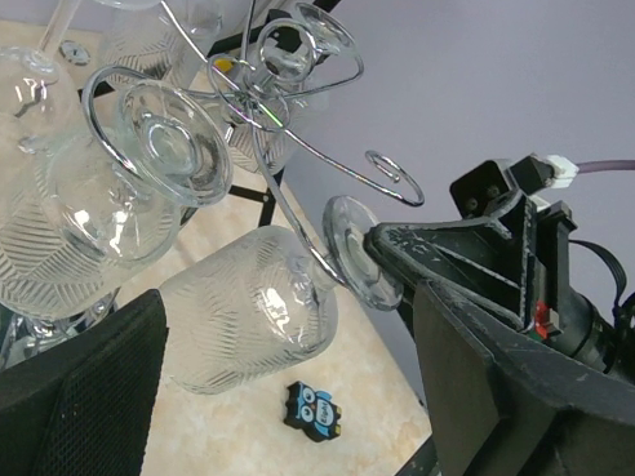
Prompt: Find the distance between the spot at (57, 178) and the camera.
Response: About 21.3 centimeters

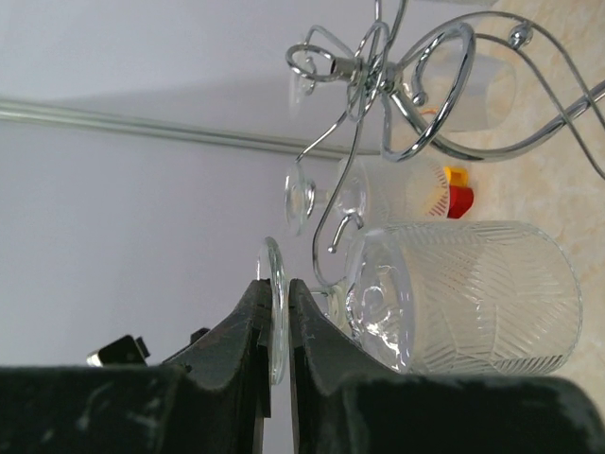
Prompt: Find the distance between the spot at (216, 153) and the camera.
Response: About 98.5 centimeters

